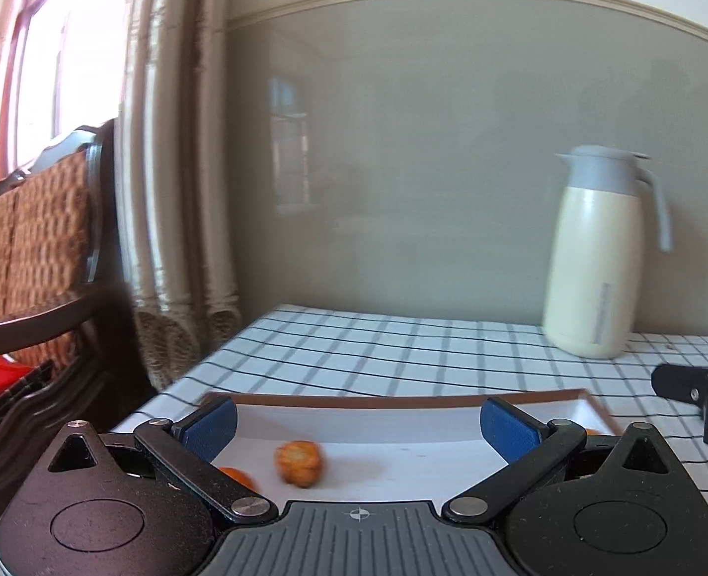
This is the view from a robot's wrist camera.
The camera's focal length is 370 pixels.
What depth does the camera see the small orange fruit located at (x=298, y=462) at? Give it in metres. approximately 0.245 m
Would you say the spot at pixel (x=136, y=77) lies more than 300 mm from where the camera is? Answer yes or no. yes
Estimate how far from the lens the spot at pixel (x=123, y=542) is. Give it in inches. approximately 1.7 in
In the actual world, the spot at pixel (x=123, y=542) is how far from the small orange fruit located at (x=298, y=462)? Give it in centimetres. approximately 21.9 cm
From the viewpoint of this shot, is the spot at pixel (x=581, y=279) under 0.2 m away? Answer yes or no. no
